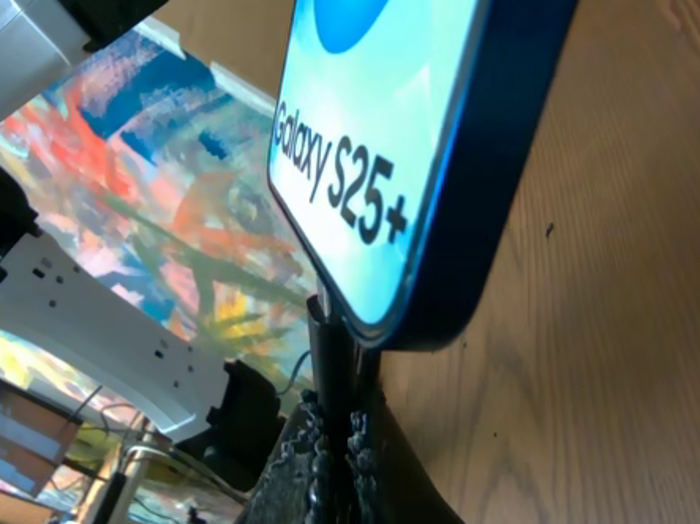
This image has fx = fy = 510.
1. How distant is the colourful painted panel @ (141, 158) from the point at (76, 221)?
28.7 centimeters.
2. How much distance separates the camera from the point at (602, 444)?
29.8 centimeters.
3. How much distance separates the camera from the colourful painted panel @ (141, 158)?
99.7 centimeters.
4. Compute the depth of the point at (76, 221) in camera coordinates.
114.9 centimeters.
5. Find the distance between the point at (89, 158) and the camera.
101.4 centimeters.
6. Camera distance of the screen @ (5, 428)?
177.9 centimeters.
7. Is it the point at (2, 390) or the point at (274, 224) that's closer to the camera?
The point at (274, 224).
